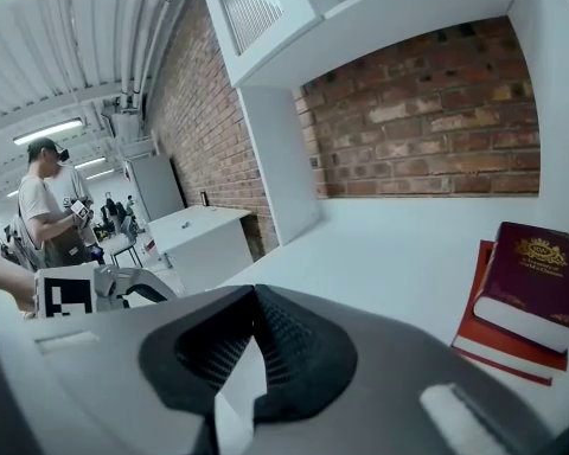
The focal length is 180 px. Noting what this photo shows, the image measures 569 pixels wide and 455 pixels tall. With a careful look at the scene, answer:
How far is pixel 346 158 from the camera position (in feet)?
1.978

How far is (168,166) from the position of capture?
1.879 metres

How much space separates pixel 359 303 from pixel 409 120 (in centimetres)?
49.6

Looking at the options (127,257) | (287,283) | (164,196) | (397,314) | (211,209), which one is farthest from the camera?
(127,257)

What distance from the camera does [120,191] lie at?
3.089 m

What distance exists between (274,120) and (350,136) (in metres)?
0.266

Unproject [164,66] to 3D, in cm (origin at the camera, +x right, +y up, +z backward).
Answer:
(-122.3, 166.7, -115.6)

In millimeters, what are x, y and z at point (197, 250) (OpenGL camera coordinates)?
(-468, -137, -910)

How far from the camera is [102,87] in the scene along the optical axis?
1257mm

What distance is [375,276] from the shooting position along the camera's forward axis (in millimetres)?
372

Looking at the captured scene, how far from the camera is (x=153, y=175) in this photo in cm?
176.6

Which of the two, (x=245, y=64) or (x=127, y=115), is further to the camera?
(x=127, y=115)

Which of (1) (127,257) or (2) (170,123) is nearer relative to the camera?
(2) (170,123)

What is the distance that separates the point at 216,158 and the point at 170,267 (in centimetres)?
177.6

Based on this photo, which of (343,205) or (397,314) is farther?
(343,205)

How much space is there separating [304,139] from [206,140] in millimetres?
943

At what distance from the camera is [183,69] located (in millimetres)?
967

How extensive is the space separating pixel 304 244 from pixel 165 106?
2.193 m

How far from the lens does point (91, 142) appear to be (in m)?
2.317

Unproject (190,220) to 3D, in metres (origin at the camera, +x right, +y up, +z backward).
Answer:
(-0.711, 0.034, -1.247)

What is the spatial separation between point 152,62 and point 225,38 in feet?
6.608

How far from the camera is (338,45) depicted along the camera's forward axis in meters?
0.284

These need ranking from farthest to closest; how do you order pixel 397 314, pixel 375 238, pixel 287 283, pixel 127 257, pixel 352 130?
pixel 127 257 > pixel 352 130 > pixel 375 238 > pixel 287 283 > pixel 397 314
